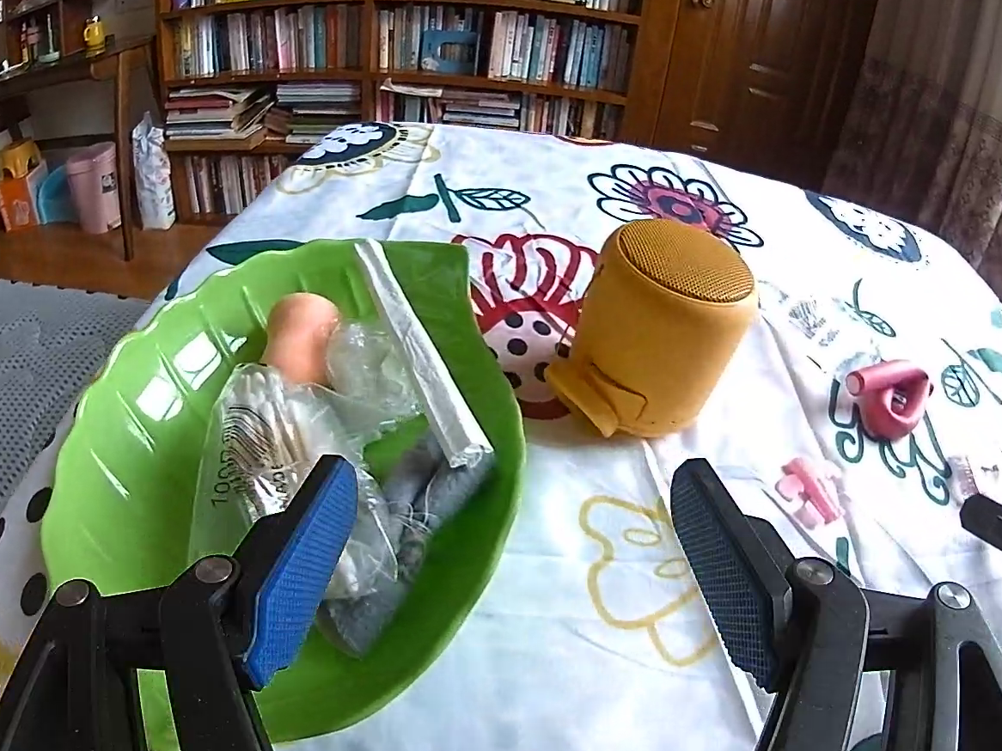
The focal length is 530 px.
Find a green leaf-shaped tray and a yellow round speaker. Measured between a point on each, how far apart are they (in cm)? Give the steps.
Green leaf-shaped tray: pixel (115, 525), depth ≈ 14.4 cm
Yellow round speaker: pixel (669, 303), depth ≈ 18.8 cm
Offset in the image plane ≈ 22.0 cm
Depth offset = 18.8 - 14.4 = 4.4 cm
Total distance = √(offset in the image plane² + depth offset²) = √(22.0² + 4.4²) = 22.4 cm
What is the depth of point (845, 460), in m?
0.233
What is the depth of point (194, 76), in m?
1.447
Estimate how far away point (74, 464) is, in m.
0.138
